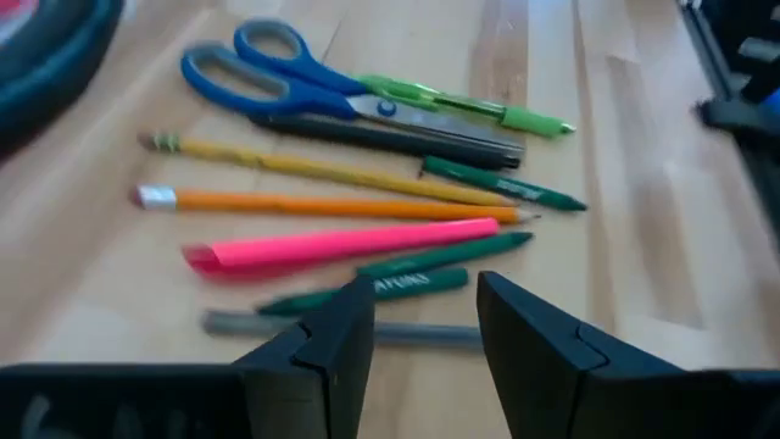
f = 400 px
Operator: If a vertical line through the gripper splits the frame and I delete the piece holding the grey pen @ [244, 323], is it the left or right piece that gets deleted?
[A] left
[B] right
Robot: [A] left
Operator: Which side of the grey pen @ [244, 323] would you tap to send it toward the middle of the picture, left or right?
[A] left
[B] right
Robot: [A] left
